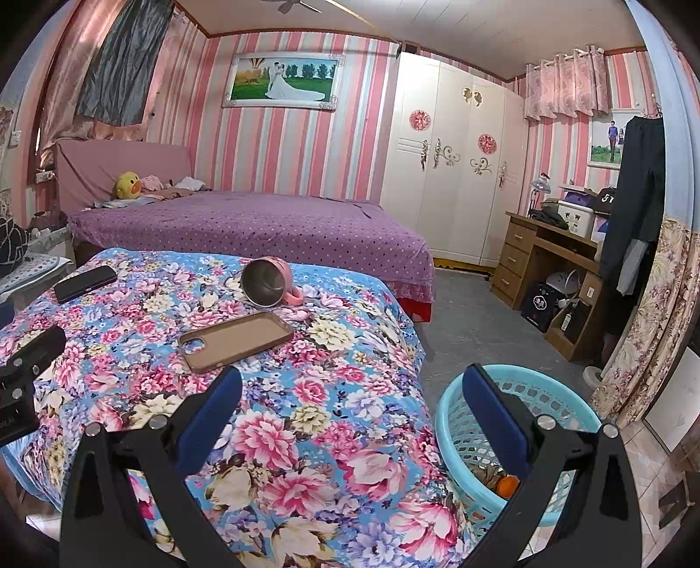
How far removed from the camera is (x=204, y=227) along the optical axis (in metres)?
1.039

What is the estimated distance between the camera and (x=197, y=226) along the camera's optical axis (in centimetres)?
103.4

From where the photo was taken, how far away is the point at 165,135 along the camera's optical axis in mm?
2026

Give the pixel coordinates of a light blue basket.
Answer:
(559, 414)

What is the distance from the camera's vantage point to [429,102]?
204.6 centimetres

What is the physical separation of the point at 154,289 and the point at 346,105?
2954 mm

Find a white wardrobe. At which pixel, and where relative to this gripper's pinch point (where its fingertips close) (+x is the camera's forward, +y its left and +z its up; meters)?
(455, 174), offset (2.201, -1.019, 1.134)

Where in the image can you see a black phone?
[85, 283]

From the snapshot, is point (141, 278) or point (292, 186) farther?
point (292, 186)

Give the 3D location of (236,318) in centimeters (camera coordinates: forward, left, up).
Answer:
(35.4, 16.0, -4.5)

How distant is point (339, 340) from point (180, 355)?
0.680 ft

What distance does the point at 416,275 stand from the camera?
3.780 ft

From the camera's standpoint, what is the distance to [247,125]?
8.217 ft

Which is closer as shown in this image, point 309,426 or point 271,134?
point 309,426

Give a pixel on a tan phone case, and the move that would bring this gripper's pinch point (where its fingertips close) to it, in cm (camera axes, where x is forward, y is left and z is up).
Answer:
(236, 338), offset (19.5, 14.9, -3.1)

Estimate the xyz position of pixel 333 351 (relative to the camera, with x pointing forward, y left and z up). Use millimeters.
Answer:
(334, 21, -81)

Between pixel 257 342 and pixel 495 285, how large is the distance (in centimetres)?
233.9

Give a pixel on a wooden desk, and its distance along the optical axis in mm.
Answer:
(546,271), 1741 mm

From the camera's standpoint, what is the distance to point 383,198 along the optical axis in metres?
2.373

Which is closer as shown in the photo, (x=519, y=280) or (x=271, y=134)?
(x=519, y=280)

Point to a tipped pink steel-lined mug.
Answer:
(267, 288)

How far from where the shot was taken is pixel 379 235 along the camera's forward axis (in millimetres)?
1137

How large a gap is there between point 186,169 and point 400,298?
2871 mm
